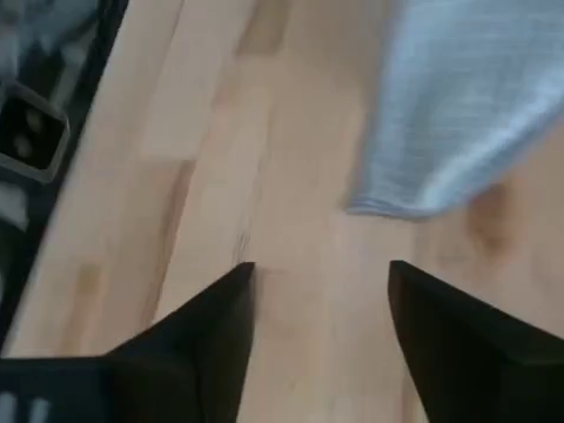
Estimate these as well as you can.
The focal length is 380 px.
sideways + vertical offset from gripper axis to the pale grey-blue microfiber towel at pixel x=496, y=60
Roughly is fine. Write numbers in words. Four inches right, two inches up.
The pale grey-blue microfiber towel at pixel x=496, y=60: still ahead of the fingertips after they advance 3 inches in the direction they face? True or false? True.
